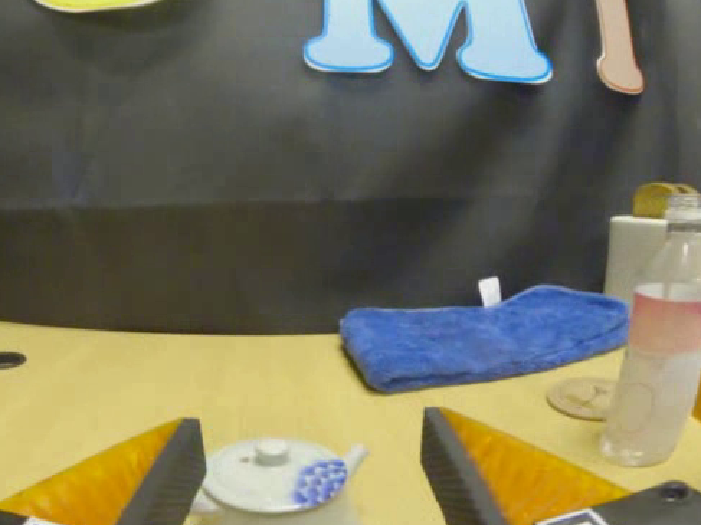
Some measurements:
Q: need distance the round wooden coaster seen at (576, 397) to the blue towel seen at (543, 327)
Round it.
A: The Euclidean distance from the round wooden coaster seen at (576, 397) to the blue towel seen at (543, 327) measures 17 cm.
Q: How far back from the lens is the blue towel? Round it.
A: Relative to the camera, the blue towel sits at a depth of 50 cm.
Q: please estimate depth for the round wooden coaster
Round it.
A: The round wooden coaster has a depth from the camera of 34 cm.
